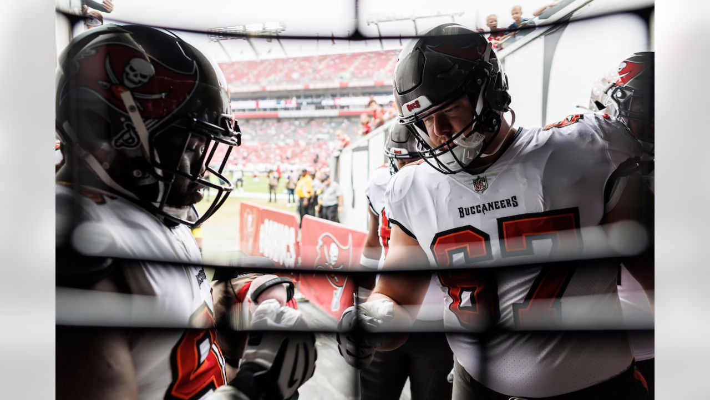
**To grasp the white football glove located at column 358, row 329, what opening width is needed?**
11.7 cm

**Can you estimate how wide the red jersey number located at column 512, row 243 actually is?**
35.2 cm

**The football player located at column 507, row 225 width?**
74.9 cm

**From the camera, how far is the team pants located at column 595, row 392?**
118.0 cm

